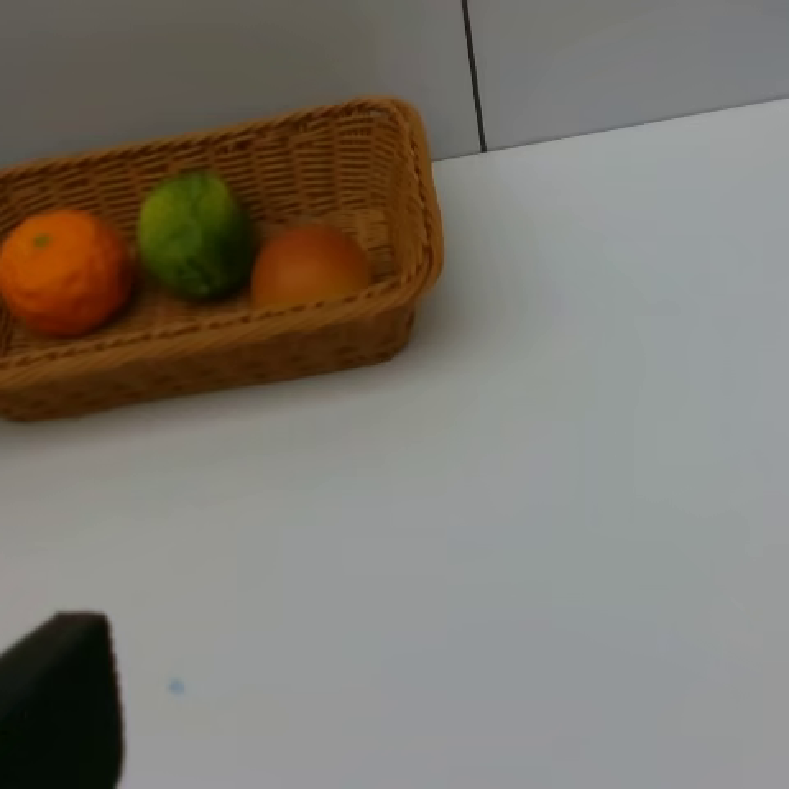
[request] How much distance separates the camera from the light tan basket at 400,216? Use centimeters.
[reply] Looks like 59 cm.
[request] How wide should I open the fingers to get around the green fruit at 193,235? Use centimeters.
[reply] Looks like 7 cm.
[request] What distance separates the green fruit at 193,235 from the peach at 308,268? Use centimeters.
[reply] The distance is about 7 cm.
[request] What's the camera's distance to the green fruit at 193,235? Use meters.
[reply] Roughly 0.55 m.
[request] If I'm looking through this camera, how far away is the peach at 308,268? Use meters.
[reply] 0.53 m from the camera.
